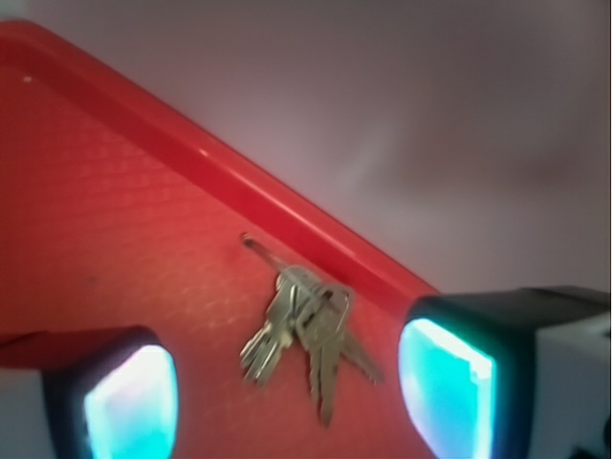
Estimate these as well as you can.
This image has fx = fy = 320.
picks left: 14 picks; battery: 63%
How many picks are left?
There are 14 picks left.
Estimate the distance that separates the keys at pixel [308, 335] and the spot at pixel [41, 98]. (Unit: centimetres)
Around 15.0cm.
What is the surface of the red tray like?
It has a fine, bumpy texture of small repeated marks.
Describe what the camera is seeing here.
A bunch of metal keys lies on a red tray, close to its raised rim. Two gripper fingers with glowing blue-green tips reach in from the lower left and lower right. Beyond the tray is a plain greyish surface.
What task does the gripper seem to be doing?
Picking up a bunch of keys
